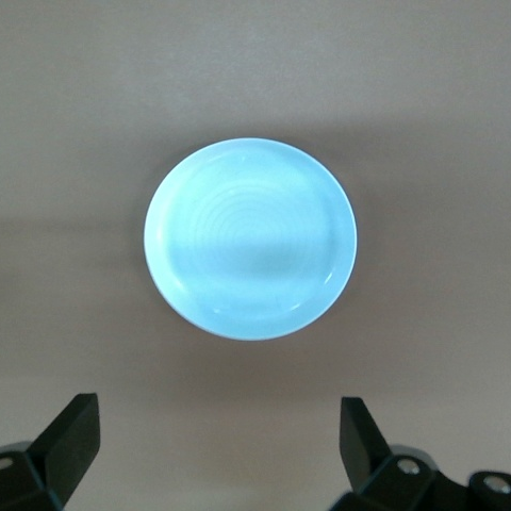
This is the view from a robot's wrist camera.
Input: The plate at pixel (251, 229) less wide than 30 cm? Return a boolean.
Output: true
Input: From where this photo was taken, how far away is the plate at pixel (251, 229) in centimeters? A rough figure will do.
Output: 37 cm from the camera.
